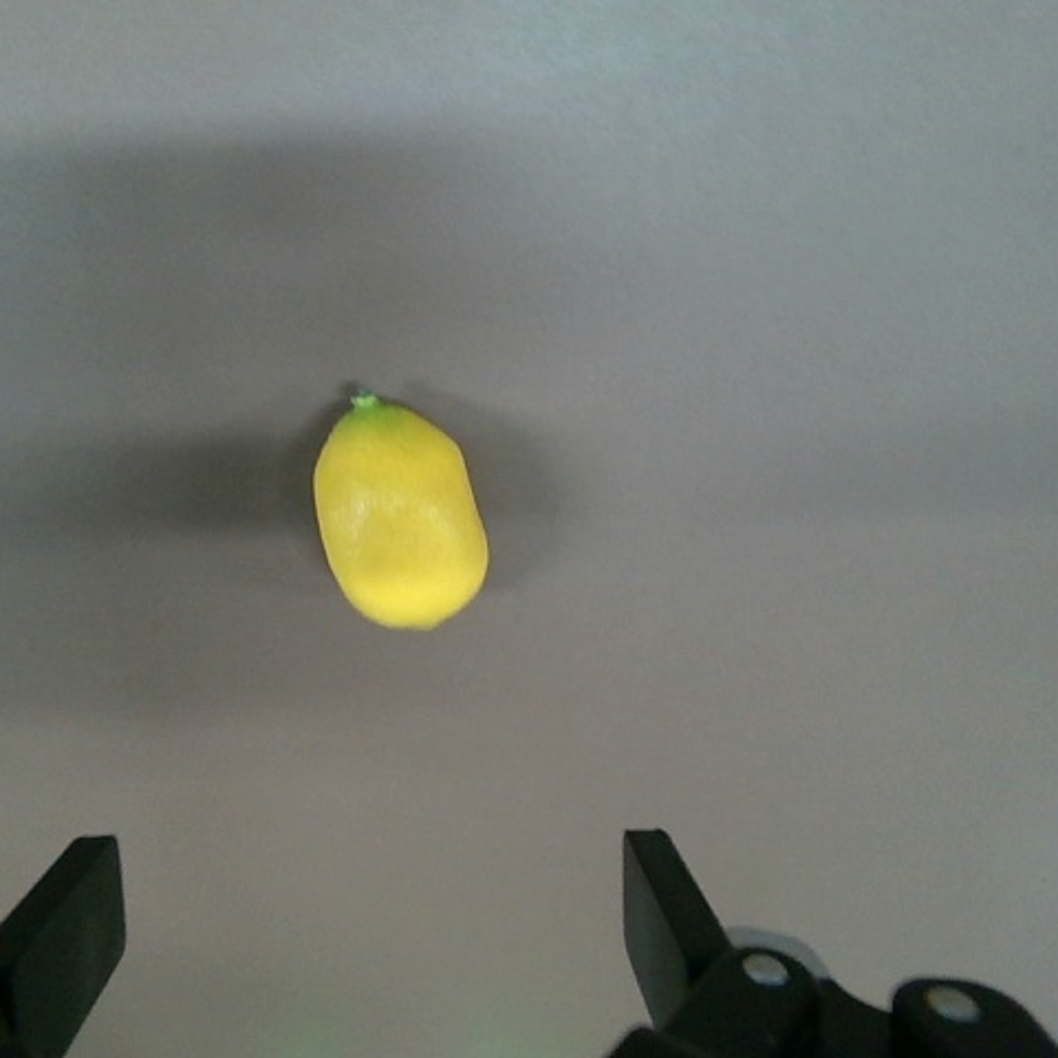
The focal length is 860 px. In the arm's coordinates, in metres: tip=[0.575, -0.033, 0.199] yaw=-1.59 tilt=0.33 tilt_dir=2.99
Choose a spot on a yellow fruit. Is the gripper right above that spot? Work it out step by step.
Yellow fruit: at (397, 516)
Spot straight below the gripper: (412, 526)
Error right in the picture ≈ -0.005 m
Error up in the picture ≈ 0.004 m
Picture right, in the arm's axes = (cos(yaw), sin(yaw)) = (cos(-1.59), sin(-1.59)) = (-0.019, -1.000)
Picture up, in the arm's axes = (-sin(yaw), cos(yaw)) = (1.000, -0.019)
Move = error right × picture right + error up × picture up = -0.005 × (-0.019, -1.000) + 0.004 × (1.000, -0.019) = (0.004, 0.005) m
Target = tip + move = (0.575, -0.033) + (0.004, 0.005) = (0.579, -0.028) m
Distance to move = √(0.004² + 0.005²) = 0.006 m
Lined up (within 0.02 m)? 0.006 < 0.02, so yes
